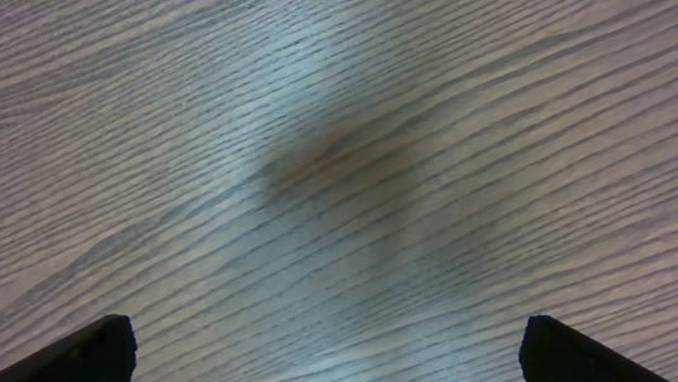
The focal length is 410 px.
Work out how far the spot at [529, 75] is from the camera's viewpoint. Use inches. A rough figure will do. 9 in
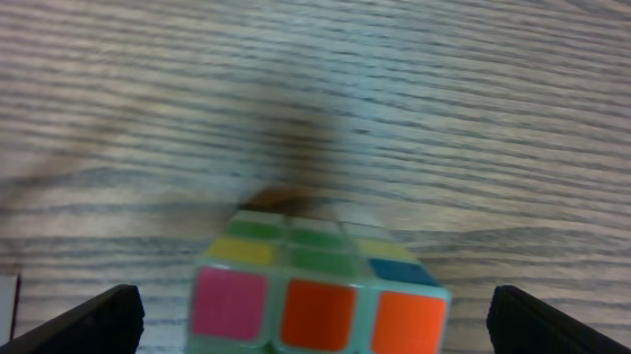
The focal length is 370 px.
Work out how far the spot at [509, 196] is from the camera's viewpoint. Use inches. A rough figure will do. 5 in
